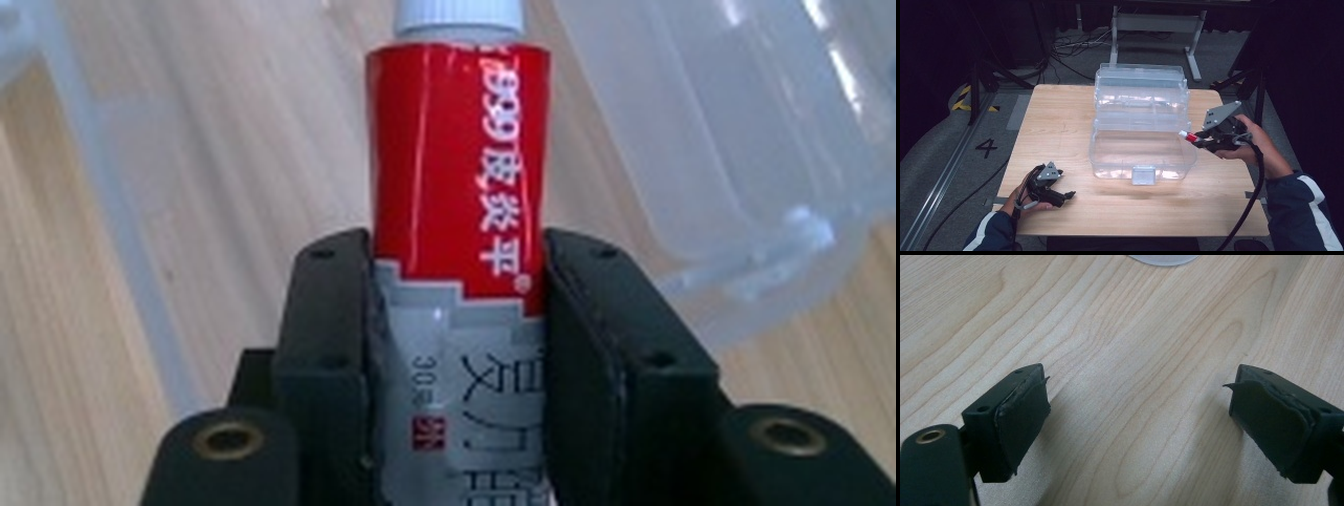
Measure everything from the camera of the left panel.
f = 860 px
(1) Which of the red-and-white tube at x=458, y=143 and the surface at x=810, y=33 is the camera farther from?
Solution: the surface at x=810, y=33
(2) The surface at x=807, y=88 to the red-and-white tube at x=458, y=143, how far? Roughly is fine.
Solution: 13 inches
(3) In the actual world, the surface at x=815, y=33 is how far from the surface at x=505, y=166? Roughly is fine.
Solution: 13 inches
(4) If you measured straight from the surface at x=870, y=132 to the surface at x=810, y=33 with a ruler, what would you get? Roughly is fine.
Solution: 2 inches
